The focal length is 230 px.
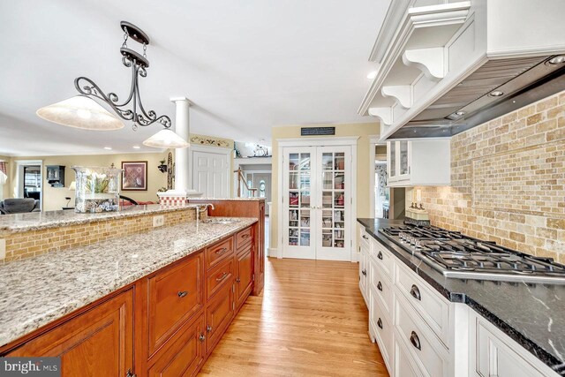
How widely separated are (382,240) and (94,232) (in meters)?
1.85

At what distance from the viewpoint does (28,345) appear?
57 cm

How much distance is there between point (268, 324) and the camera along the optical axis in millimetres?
2051

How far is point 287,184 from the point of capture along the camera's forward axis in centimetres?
412

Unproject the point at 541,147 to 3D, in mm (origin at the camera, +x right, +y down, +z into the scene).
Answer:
(1288, -206, 1120)

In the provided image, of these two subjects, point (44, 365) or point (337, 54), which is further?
point (337, 54)

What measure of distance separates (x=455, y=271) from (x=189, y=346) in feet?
4.71

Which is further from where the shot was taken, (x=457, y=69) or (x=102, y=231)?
(x=102, y=231)

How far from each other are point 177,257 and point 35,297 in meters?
0.51

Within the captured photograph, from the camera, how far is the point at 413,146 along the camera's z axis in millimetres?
1943

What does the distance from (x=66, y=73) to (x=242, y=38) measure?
2.05 m

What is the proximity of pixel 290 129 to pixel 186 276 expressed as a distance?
3345mm

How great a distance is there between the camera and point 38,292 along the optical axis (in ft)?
2.29

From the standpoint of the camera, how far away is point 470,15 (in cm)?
89

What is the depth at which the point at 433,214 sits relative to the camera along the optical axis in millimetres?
2199

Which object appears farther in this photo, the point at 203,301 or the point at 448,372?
the point at 203,301

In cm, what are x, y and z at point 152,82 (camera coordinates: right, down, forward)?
(-148, -120, 256)

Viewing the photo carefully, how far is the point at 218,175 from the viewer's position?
201 inches

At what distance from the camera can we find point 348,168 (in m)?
3.94

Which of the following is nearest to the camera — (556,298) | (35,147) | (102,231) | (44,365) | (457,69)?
(44,365)

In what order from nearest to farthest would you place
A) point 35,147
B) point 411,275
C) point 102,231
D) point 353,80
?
point 411,275
point 102,231
point 353,80
point 35,147

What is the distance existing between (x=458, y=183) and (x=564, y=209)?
812 millimetres

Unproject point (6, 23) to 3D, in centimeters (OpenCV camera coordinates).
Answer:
(-202, -121, 165)
